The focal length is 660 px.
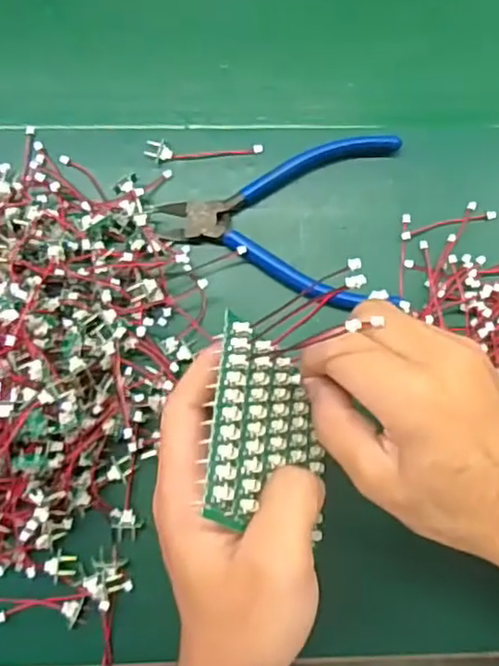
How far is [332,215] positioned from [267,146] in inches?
2.29

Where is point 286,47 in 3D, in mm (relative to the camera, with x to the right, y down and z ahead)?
(24, -187, 414)

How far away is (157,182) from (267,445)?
18.2 cm

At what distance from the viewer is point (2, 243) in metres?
0.369

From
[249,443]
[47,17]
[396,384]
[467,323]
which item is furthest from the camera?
[47,17]

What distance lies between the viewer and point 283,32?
16.41 inches

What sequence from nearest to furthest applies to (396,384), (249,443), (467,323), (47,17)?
1. (396,384)
2. (249,443)
3. (467,323)
4. (47,17)

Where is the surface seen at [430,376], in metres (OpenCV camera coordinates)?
(0.067, 0.016, 0.241)

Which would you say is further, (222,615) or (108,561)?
(108,561)

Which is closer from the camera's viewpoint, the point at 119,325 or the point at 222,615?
the point at 222,615

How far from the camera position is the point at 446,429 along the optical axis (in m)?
0.239

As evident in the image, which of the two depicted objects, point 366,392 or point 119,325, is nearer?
point 366,392

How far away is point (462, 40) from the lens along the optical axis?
1.324ft

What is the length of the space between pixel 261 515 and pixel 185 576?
0.115ft

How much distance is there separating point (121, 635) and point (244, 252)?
0.212m

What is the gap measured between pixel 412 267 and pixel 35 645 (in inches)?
11.07

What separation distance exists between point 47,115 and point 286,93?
5.87 inches

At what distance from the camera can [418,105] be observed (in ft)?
1.282

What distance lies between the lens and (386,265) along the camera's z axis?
14.69 inches

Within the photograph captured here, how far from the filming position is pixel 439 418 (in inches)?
9.38

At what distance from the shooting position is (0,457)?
0.361m

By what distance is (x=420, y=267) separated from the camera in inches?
14.62

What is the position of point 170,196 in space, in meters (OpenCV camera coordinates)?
(-0.045, -0.081, 0.386)
